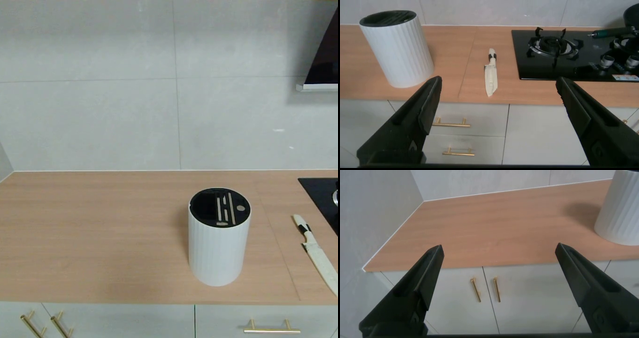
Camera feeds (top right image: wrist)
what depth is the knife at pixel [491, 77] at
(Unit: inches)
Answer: Roughly 20.4 in.
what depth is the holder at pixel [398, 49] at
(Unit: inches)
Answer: Roughly 16.0 in.
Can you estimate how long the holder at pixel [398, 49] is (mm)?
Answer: It comes to about 234 mm.
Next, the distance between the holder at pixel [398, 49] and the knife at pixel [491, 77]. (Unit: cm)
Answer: About 28.4 cm, straight-line.
